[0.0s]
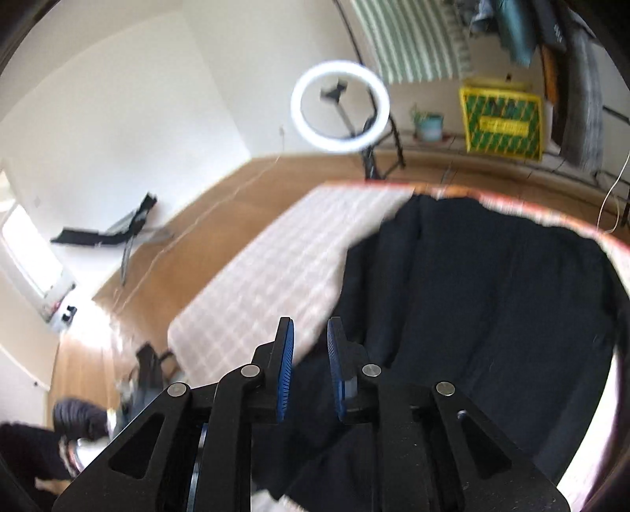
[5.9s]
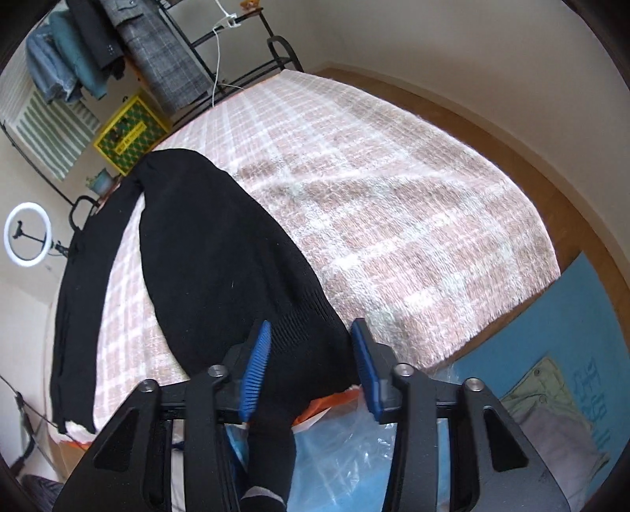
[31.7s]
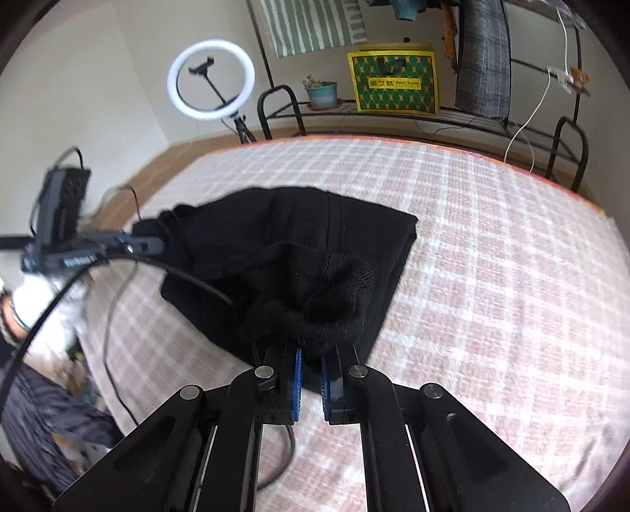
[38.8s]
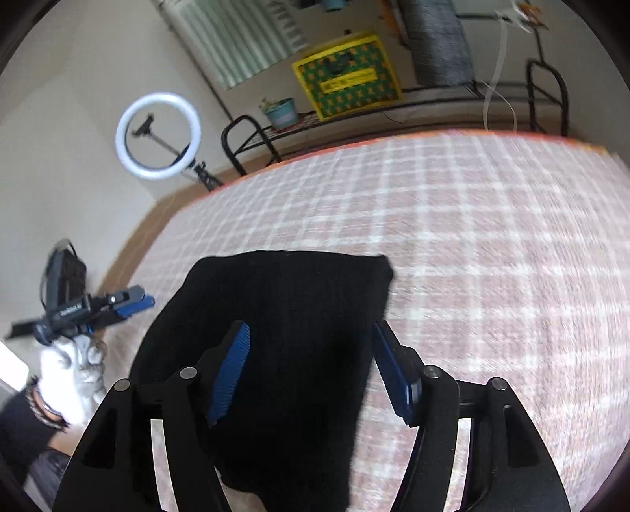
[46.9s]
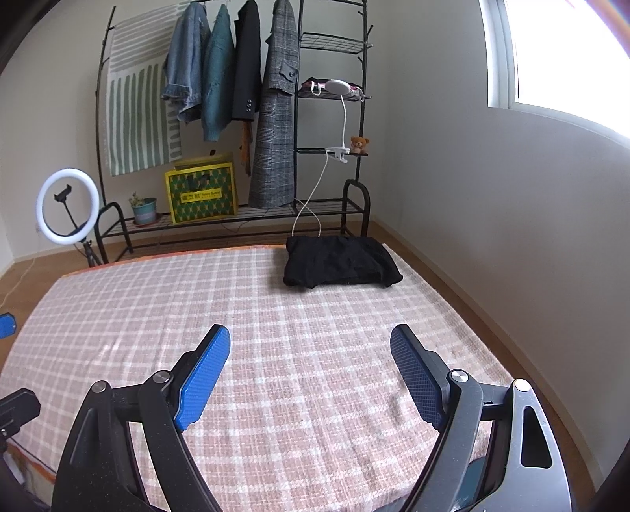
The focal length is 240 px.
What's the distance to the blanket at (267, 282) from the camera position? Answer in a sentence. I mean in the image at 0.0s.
The distance between the lens and the blanket at (267, 282) is 0.47 meters.
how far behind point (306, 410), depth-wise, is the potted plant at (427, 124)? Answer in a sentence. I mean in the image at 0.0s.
The additional distance from the camera to the potted plant at (427, 124), beyond point (306, 410), is 0.58 meters.
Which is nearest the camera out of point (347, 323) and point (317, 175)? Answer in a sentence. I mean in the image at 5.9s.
Measured from the camera, the closer of point (347, 323) and point (317, 175) is point (347, 323).
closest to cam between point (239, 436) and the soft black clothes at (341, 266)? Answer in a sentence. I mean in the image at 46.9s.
In the depth comparison of point (239, 436) and the soft black clothes at (341, 266), the closer one is point (239, 436).
